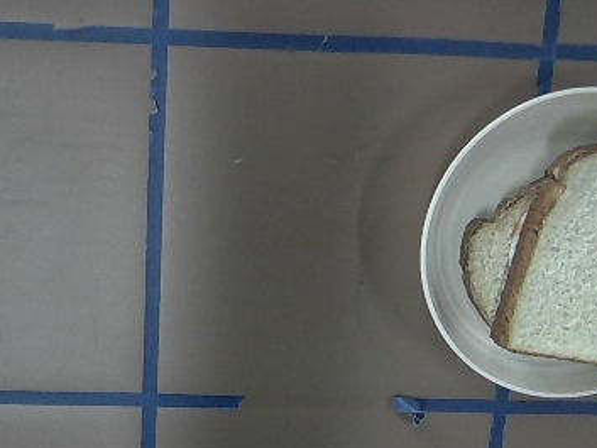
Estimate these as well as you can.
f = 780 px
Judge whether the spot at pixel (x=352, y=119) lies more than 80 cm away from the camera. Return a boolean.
False
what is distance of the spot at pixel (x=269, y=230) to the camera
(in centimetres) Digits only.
50.5
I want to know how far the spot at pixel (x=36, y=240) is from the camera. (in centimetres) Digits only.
48.6
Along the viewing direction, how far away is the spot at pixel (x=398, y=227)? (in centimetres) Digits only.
51.8
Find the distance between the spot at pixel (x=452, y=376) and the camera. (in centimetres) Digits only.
54.6
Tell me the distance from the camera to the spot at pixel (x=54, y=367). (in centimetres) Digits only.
50.5
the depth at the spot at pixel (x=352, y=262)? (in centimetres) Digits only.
51.9
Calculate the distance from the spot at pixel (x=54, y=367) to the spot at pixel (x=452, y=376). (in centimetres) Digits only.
26.8
